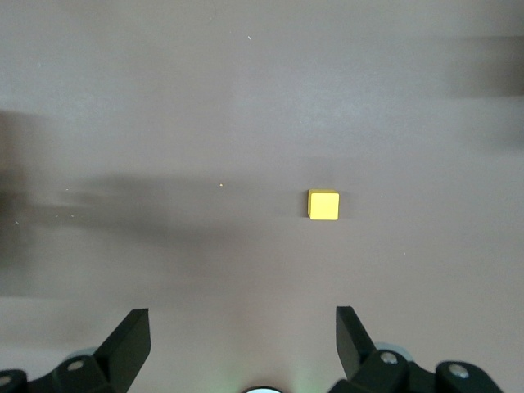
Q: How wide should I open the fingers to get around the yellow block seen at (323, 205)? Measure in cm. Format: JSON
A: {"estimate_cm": 5.7}
